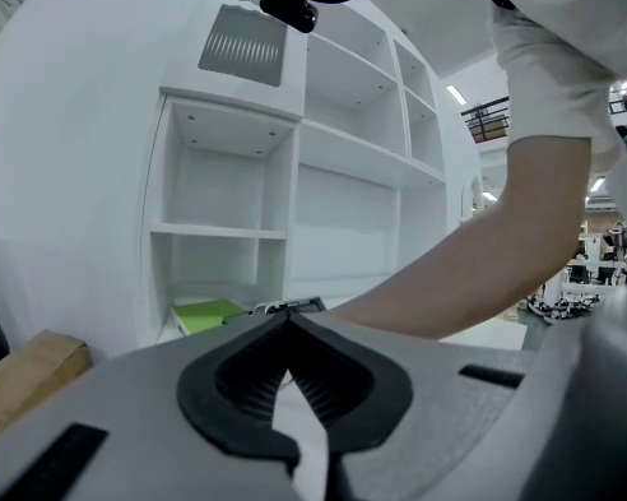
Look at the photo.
[request] What's the depth of the spot at pixel <367, 189> in this frame?
[reply] Looks like 79.3 centimeters.
[request] For this photo, is the spot at pixel <157, 314> or the spot at pixel <319, 213> closer to the camera?
[reply] The spot at pixel <157, 314> is closer to the camera.
[request] Distance to the spot at pixel <324, 179> exceeds distance to the spot at pixel <158, 298> by how much?
[reply] 33.7 centimeters behind.
[request] Pick the farther one: the spot at pixel <256, 55> or the spot at pixel <187, 78>.
[reply] I'd go with the spot at pixel <256, 55>.
